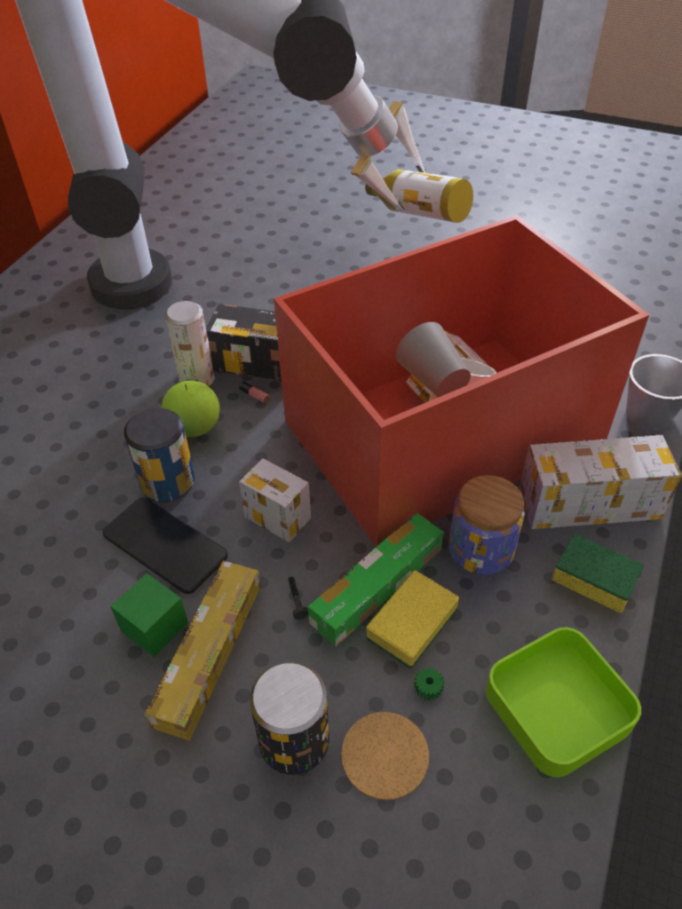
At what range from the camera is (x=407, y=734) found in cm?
84.5

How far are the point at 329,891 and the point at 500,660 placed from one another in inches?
11.32

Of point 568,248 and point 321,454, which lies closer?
point 321,454

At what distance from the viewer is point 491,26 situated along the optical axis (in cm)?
340.4

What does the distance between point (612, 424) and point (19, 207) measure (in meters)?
1.24

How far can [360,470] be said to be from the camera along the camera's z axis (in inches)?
37.75

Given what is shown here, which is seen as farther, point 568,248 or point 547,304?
point 568,248

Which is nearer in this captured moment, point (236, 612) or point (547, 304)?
point (236, 612)

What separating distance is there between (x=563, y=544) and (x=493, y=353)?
367 millimetres

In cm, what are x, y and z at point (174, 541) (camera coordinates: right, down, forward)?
(-21.1, 11.1, 101.2)

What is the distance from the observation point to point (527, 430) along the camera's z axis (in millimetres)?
1007

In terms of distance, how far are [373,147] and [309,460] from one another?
0.48 m

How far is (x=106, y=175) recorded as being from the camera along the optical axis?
3.868 feet

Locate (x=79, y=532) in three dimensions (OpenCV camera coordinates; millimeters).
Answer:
(-339, 101, 1035)

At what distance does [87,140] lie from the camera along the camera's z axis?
1.15 metres

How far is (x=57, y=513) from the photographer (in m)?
1.06

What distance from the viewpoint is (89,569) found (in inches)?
39.20
